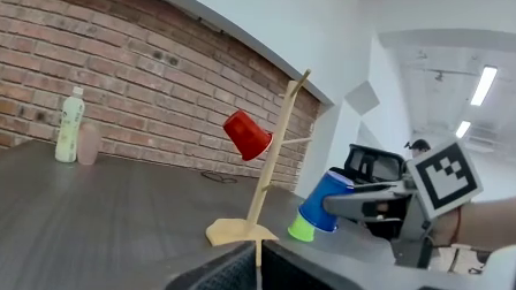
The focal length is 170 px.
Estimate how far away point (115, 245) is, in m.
0.200
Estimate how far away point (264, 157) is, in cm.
108.4
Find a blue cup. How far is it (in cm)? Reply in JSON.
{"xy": [331, 183], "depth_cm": 23.7}
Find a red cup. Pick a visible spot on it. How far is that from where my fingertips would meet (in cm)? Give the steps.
Where the fingertips would meet: at (266, 231), depth ≈ 11.0 cm
Red cup: at (249, 138), depth ≈ 29.7 cm
Forward = object depth - fingertip depth = 29.7 - 11.0 = 18.7 cm
Right of the fingertips ≈ -1.7 cm
Down from the fingertips ≈ -7.5 cm
Total distance = √(forward² + right² + down²) = √(18.7² + (-1.7)² + (-7.5)²) = 20.2 cm
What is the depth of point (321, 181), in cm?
25.2
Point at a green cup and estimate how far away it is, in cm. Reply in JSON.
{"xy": [301, 230], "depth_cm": 41.8}
